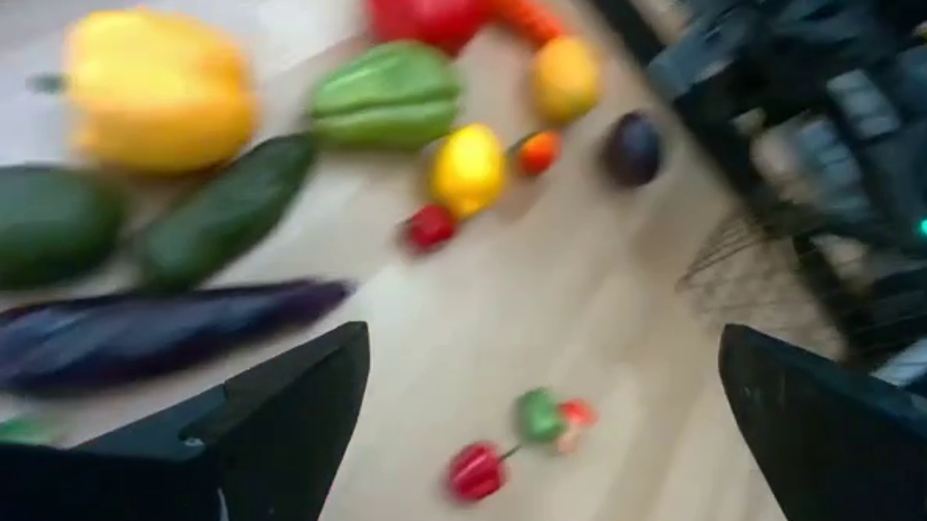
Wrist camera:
- How far forward of the tool tip is the yellow lemon at (567, 66), along the tool axis, in cm? A rough figure will do.
- 38 cm
- How far across, left or right, is the yellow lemon at (567, 66) from the jaws, in cm? A rough figure will do.
- right: 4 cm
- Robot self-check: advance 60 cm in gripper direction; still short of the red tomato at (425, 3)? Yes or no?
- no
- Teleop check: in the wrist view, should I jog up or down to line up with the red tomato at (425, 3), and how far, in cm? A rough figure will do.
- up: 10 cm
- Compute the distance along the gripper's forward axis from the finger tips to the purple eggplant at (99, 342). [cm] A rough figure will do.
- 9 cm
- How much lateral travel brings the tool tip in line with the red tomato at (425, 3), in cm? A rough figure will do.
- left: 7 cm
